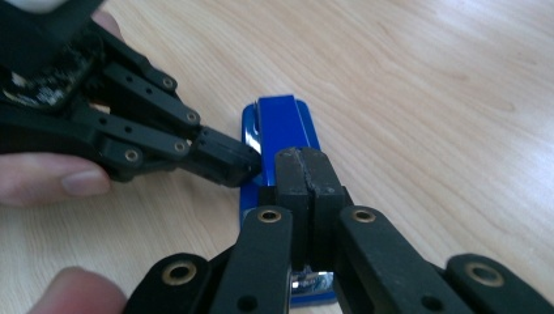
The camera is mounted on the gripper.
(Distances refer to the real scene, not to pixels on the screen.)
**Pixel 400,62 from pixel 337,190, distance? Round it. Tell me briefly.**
Just about 0.21m.

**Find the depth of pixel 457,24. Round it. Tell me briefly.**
That's 0.27m.

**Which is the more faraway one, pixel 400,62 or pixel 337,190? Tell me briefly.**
Pixel 400,62 is the farther one.

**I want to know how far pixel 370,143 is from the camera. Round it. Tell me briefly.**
About 0.20m from the camera.

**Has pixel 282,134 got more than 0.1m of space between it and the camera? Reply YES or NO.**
YES

